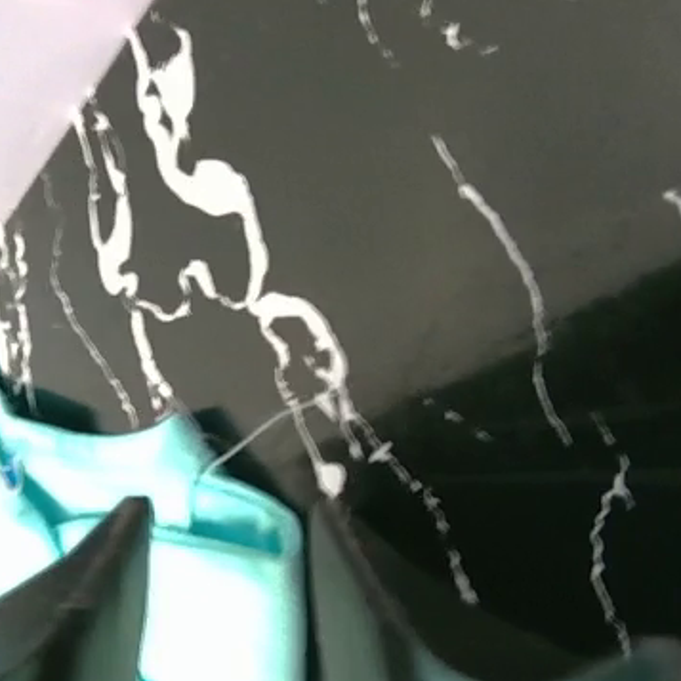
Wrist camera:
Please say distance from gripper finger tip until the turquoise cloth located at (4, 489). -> 136 mm
